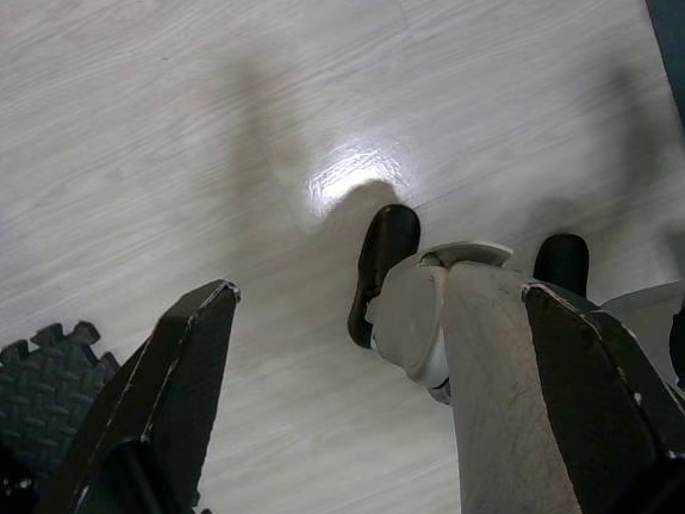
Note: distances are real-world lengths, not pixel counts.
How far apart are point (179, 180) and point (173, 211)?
0.041m

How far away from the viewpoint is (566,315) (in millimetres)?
92

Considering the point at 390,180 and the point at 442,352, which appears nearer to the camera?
the point at 442,352

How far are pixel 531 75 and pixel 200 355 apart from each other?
63.5 centimetres

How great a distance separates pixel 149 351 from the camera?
0.077m

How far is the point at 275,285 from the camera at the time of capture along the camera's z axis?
0.652 metres

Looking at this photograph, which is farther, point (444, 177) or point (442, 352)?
point (444, 177)

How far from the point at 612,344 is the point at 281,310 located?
1.959 ft

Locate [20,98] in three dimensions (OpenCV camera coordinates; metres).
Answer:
(-0.394, -0.194, 0.593)

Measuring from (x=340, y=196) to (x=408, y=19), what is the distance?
23.2cm

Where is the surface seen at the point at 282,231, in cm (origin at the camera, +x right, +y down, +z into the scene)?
(-7.8, -3.4, 63.8)

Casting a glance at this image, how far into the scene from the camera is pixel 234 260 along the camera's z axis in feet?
2.112

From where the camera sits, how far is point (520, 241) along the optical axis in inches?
25.64

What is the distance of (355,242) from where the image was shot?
64.4 cm

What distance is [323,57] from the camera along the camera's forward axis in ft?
1.949

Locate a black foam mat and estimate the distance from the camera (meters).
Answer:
[22,383], 0.656 meters

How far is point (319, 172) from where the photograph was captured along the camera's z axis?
2.045 feet

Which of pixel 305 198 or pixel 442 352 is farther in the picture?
pixel 305 198
